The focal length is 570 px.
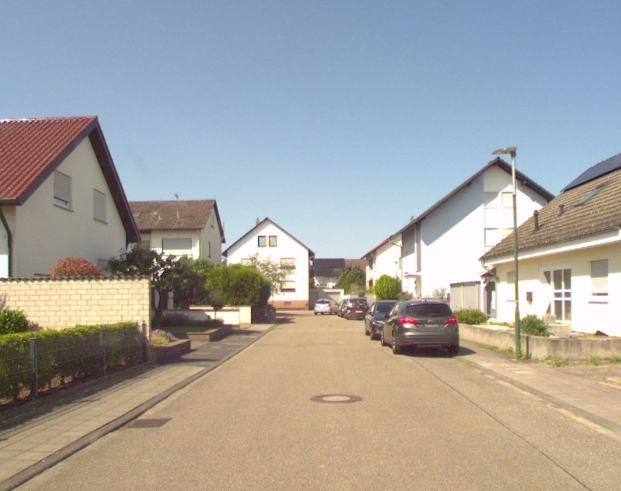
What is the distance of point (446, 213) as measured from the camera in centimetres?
4298

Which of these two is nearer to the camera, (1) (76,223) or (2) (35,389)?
(2) (35,389)

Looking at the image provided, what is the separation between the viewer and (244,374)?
11.5 metres

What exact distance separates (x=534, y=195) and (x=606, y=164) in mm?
19168

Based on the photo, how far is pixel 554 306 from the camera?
2115cm

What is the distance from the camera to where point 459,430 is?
21.1 feet

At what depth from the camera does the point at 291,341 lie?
67.4 ft

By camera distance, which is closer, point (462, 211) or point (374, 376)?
point (374, 376)

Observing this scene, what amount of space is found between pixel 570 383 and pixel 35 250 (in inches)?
608

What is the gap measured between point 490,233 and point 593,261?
25.2 meters

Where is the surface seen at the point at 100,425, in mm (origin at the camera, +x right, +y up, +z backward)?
(-2633, -2223, -6768)

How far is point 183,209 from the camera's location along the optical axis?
50042 millimetres

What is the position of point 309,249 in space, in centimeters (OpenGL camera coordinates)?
(-37, -59, -7034)

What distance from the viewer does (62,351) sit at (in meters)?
9.39

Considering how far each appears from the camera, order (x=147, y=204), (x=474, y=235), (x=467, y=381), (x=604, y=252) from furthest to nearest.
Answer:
1. (x=147, y=204)
2. (x=474, y=235)
3. (x=604, y=252)
4. (x=467, y=381)

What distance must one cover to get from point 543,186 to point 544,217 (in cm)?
1863

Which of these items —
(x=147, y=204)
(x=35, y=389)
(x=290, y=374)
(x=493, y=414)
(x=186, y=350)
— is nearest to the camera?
(x=493, y=414)

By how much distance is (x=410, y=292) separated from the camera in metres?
46.1

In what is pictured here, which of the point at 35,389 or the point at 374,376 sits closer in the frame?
the point at 35,389

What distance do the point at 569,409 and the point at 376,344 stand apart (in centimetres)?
1118

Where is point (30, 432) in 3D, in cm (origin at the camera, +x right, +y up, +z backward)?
(-330, -217, -630)

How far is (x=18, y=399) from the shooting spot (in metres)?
8.15

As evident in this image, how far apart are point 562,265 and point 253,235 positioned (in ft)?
172
